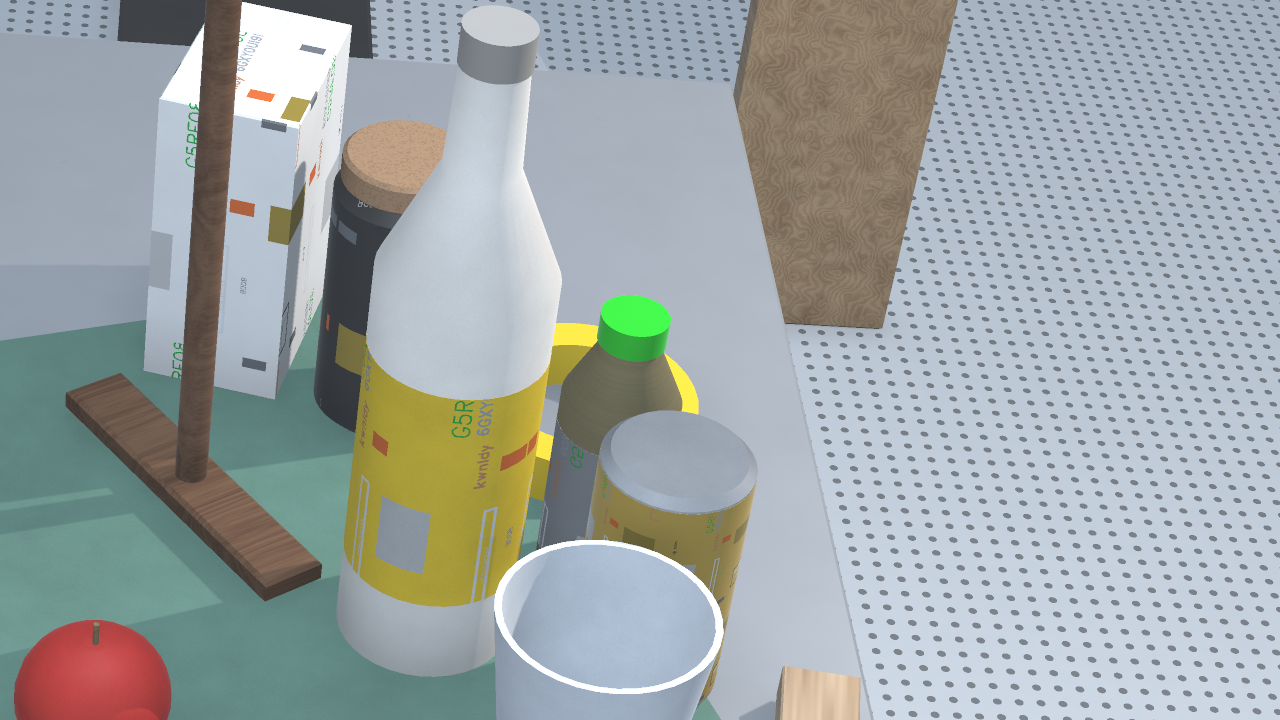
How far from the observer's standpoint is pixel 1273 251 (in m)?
3.31

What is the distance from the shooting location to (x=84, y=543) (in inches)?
53.69

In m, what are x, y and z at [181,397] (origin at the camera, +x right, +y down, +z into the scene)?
(-0.202, 0.017, 1.364)

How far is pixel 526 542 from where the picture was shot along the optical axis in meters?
1.41

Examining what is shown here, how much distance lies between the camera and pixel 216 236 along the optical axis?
131.1cm

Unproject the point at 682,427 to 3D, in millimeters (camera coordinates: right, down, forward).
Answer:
(18, 28, 1290)

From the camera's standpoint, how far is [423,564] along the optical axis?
128.9 centimetres

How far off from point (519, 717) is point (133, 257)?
43.7 cm

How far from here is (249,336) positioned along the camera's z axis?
1.45 meters

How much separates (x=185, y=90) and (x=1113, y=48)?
93.42 inches

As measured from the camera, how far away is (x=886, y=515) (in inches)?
112.39

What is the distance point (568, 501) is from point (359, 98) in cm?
41.8

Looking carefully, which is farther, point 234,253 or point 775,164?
point 775,164

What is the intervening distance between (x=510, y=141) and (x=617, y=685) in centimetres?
23.7

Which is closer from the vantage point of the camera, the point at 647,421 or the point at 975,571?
the point at 647,421

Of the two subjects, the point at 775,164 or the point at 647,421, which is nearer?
the point at 647,421

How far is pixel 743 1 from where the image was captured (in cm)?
358.7

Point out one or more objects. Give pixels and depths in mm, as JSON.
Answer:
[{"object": "bottle", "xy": [453, 378], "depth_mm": 1231}]
